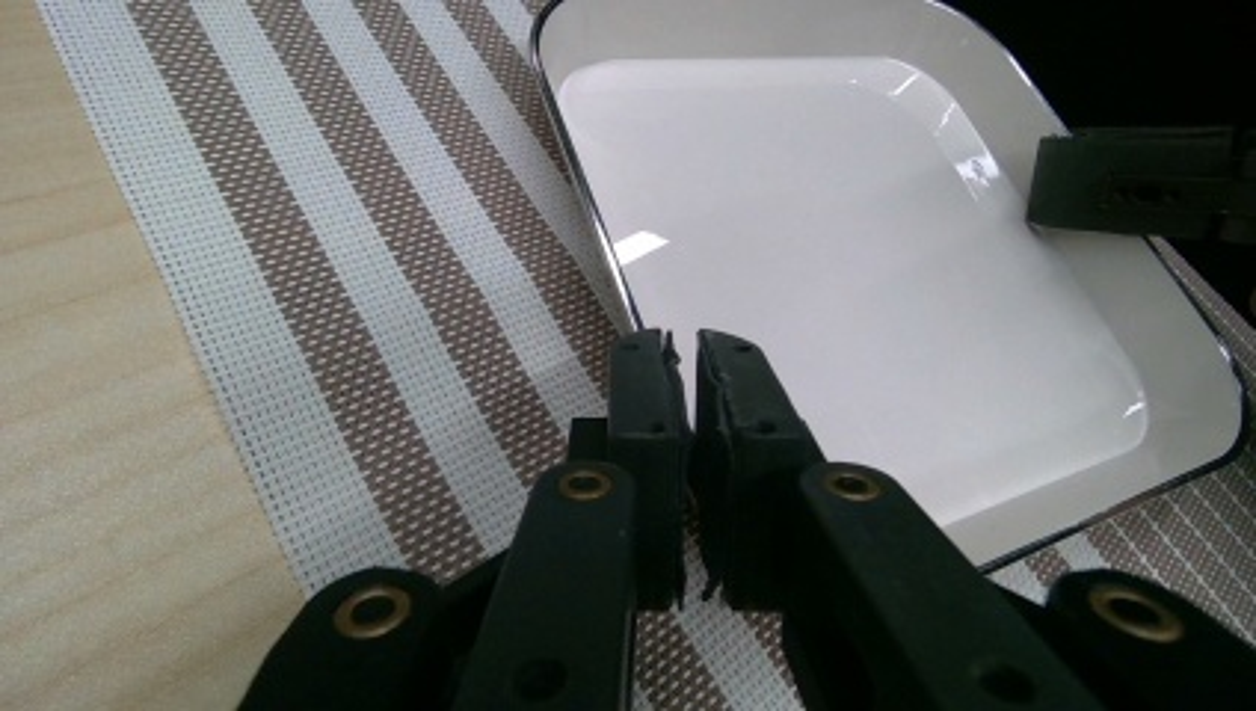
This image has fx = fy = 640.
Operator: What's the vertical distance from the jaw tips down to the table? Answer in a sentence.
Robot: To bring its tips level with the table, the hand must descend 1.8cm.
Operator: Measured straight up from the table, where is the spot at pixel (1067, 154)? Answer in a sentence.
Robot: Measured up from the table, the spot at pixel (1067, 154) is at 3.4cm.
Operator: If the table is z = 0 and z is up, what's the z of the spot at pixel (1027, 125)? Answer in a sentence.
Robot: The spot at pixel (1027, 125) is 2.5cm above the table.
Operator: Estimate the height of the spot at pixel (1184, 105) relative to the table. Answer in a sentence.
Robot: Relative to the table, the height of the spot at pixel (1184, 105) is 2.2cm.
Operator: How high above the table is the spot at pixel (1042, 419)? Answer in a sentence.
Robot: The spot at pixel (1042, 419) is 0.0cm above the table.
